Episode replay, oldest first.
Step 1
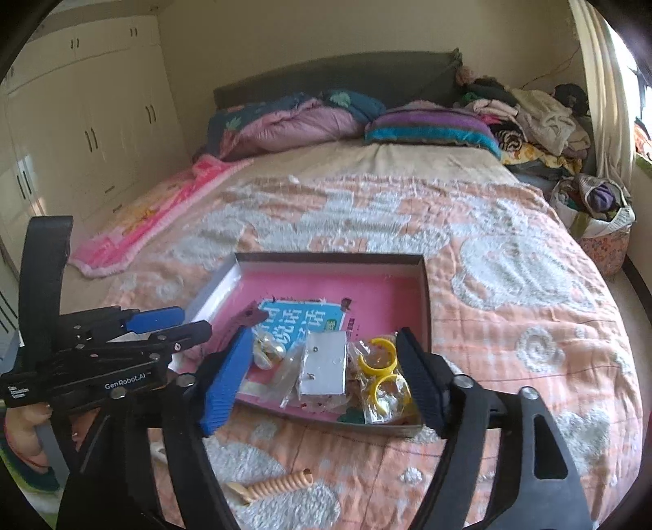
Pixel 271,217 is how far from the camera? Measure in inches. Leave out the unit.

22.1

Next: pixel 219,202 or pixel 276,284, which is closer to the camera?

pixel 276,284

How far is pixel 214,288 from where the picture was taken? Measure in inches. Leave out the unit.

14.2

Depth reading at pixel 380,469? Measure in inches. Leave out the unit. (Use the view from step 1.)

6.3

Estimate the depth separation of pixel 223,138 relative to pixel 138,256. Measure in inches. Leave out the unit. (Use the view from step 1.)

23.7

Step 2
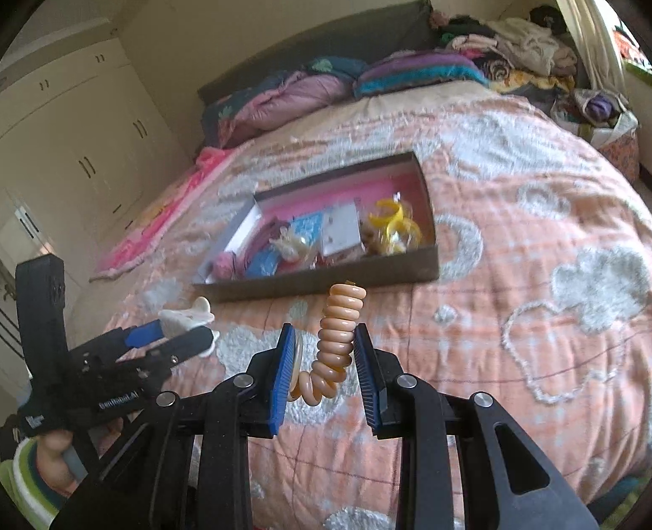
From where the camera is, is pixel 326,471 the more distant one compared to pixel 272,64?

No

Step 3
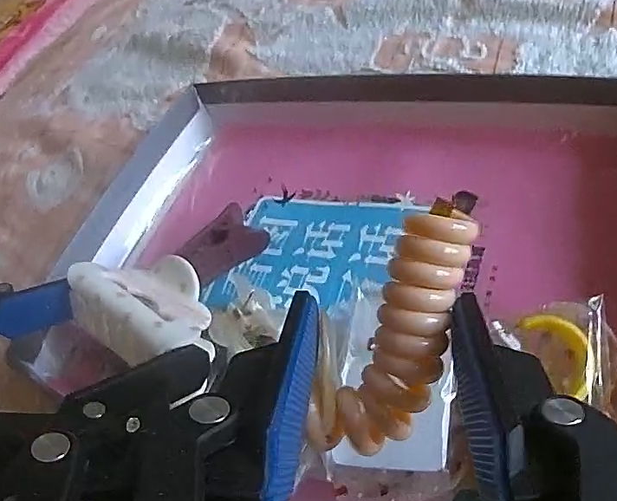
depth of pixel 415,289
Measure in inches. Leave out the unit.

4.7

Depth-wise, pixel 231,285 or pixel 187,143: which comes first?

pixel 231,285

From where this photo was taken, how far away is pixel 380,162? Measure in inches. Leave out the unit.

11.7

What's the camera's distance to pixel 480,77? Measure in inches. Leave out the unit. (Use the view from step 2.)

30.8

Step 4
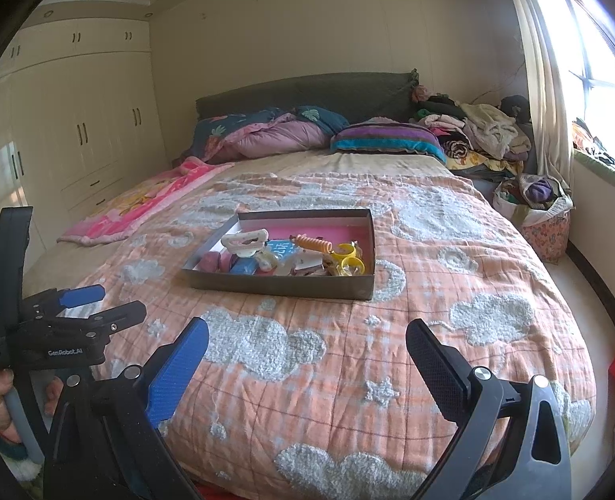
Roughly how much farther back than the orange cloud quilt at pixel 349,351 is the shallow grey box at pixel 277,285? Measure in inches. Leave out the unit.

3.0

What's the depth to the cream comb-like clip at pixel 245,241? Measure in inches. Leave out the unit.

15.0

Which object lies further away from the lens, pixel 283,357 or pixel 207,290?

pixel 207,290

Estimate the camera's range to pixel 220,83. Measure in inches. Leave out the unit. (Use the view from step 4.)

81.0

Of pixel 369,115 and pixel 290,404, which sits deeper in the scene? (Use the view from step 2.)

pixel 369,115

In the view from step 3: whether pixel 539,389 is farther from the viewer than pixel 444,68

No

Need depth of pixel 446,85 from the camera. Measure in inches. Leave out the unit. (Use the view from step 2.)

31.9

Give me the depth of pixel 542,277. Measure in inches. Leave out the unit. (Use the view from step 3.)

8.6

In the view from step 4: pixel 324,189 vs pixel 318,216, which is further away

pixel 324,189

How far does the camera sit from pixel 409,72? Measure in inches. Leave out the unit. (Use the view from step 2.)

34.2

